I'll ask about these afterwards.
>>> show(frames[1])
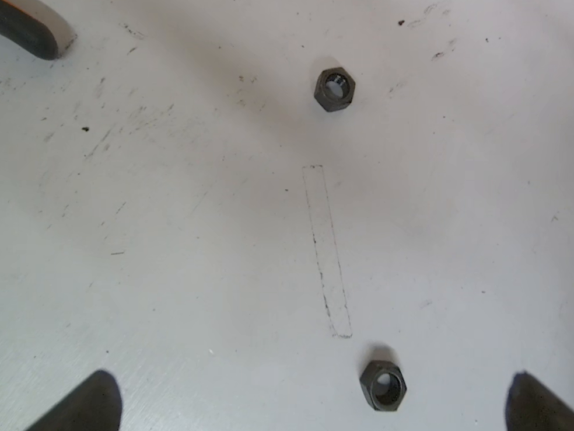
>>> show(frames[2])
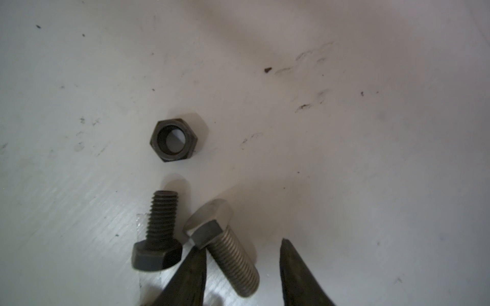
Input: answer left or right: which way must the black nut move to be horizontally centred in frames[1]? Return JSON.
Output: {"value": "left"}
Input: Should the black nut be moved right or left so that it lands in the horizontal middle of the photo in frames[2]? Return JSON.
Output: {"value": "right"}
